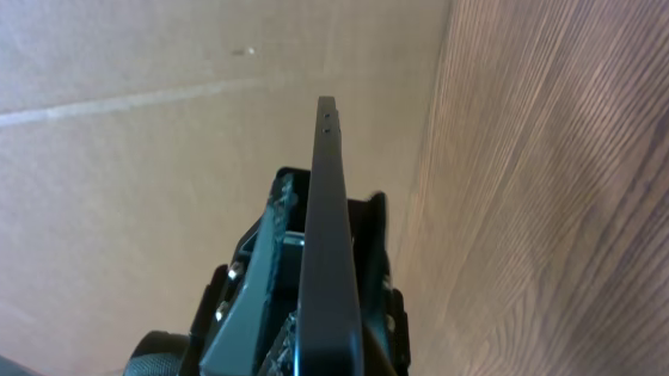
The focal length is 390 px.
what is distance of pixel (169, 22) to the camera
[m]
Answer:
The depth is 0.367m.
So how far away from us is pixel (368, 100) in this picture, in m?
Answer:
Roughly 0.493m.
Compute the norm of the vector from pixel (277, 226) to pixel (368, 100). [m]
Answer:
They're about 0.389m apart.
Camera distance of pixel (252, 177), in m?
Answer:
The camera is 0.535m from pixel (252, 177).
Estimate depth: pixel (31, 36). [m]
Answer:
That's 0.348m.
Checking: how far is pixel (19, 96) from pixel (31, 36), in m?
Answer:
My estimate is 0.068m.
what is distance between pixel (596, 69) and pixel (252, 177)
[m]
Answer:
Looks like 0.404m.
